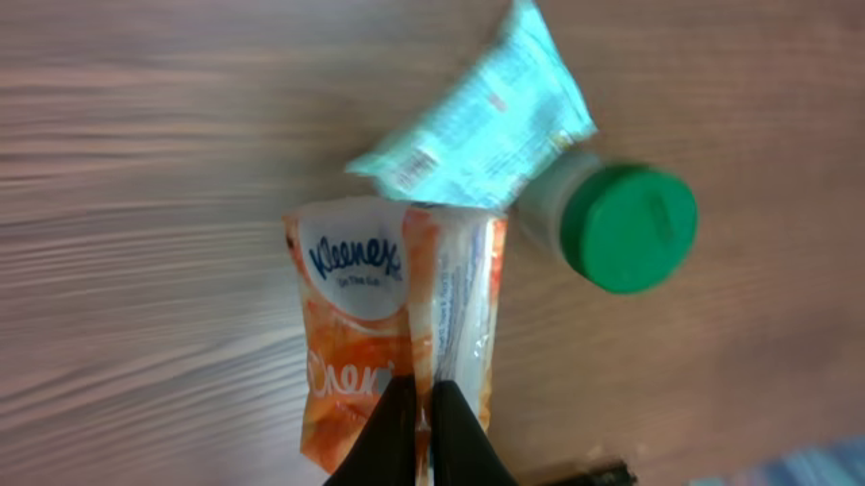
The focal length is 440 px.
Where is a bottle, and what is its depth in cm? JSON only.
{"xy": [608, 213], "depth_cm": 20.4}
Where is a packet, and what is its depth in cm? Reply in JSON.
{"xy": [398, 261], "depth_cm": 8.6}
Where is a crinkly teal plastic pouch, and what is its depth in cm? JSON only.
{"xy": [488, 139], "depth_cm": 24.3}
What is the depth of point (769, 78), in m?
0.300
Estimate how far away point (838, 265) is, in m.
0.382
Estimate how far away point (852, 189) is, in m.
0.354
